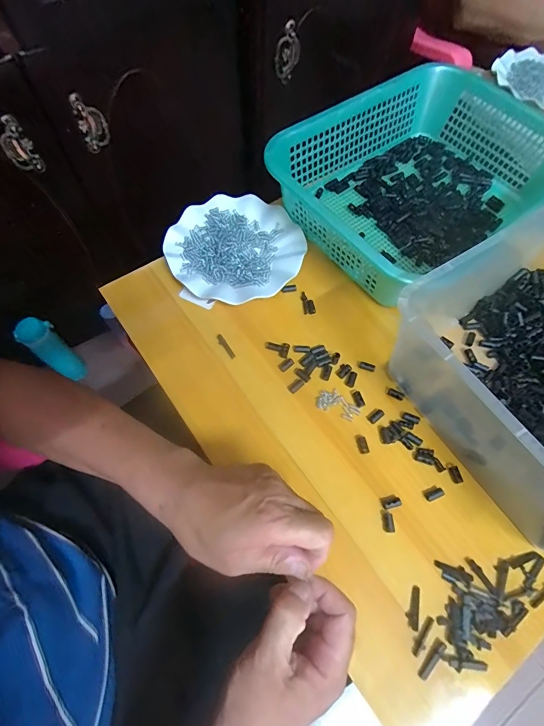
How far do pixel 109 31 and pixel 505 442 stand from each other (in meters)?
0.722

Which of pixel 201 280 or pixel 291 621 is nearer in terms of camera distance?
pixel 291 621

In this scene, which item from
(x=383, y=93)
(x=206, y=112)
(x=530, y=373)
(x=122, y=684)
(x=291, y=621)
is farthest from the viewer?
(x=206, y=112)

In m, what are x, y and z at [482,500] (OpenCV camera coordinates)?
(0.224, 0.146, 0.392)

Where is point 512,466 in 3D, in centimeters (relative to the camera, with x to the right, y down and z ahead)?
(25.3, 10.9, 38.9)

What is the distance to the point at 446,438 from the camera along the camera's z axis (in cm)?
41.7

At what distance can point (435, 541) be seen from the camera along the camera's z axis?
14.82 inches

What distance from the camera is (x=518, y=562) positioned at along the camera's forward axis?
36.8cm

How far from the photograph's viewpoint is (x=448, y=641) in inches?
13.29

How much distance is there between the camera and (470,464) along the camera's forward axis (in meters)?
0.406

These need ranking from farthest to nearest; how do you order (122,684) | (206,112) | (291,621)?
(206,112) → (122,684) → (291,621)

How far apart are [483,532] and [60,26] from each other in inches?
30.72

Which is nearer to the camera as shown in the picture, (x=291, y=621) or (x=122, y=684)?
(x=291, y=621)

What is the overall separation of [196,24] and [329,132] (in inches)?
9.87

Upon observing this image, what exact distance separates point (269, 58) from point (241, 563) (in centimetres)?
75.0

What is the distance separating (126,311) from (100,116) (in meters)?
0.331

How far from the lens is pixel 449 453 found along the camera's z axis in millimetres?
411

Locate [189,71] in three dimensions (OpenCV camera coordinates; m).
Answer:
(-0.131, -0.464, 0.587)

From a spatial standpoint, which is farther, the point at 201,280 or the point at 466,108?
the point at 466,108

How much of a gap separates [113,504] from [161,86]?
635 mm

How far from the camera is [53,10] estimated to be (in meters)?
0.449

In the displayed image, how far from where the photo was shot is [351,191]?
1.887 feet

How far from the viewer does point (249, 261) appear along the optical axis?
50.6cm
